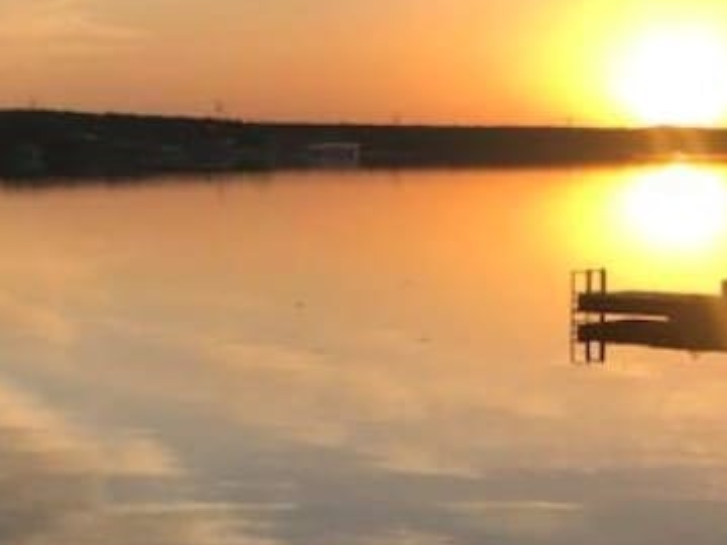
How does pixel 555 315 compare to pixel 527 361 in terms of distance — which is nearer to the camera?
pixel 527 361

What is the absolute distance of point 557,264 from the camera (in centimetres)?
5909

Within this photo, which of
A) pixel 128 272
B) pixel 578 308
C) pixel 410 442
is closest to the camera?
pixel 410 442

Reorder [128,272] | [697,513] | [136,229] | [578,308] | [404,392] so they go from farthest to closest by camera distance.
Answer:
1. [136,229]
2. [128,272]
3. [578,308]
4. [404,392]
5. [697,513]

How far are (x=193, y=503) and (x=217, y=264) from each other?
37541mm

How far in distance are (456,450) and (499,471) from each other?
146 centimetres

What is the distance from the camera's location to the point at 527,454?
2294 cm

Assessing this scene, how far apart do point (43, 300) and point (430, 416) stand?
1957 cm

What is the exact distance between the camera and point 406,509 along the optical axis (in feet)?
63.5

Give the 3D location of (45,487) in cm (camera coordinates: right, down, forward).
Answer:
(-366, 248, 2079)

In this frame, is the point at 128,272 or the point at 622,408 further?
the point at 128,272

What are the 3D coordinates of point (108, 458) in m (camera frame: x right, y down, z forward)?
(-3.22, 2.36, 22.72)

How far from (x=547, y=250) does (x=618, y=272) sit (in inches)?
387

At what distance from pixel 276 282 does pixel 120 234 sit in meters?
24.6

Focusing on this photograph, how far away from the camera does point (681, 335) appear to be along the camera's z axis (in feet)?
127

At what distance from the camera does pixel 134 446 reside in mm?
23533

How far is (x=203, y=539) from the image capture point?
1798cm

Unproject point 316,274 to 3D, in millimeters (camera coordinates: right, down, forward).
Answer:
(-1375, 60, 53346)

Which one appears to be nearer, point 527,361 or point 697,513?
point 697,513

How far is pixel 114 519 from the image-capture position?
62.2 ft

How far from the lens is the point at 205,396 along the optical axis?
27878 millimetres

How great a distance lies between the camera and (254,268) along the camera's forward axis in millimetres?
55562

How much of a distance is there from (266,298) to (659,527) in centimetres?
2739
